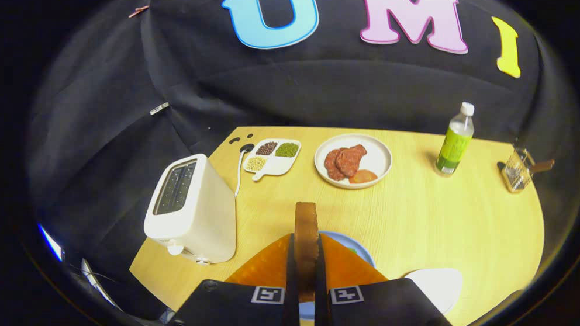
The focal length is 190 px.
From where this photo was taken, how far away is the surface at (217, 271), in cm?
32.7 cm.
Find a blue plate. Give the pixel, then the depth in cm. Not visible? Then just say none.
(359, 249), 29.4 cm
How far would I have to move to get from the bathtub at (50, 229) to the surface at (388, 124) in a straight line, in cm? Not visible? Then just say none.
none
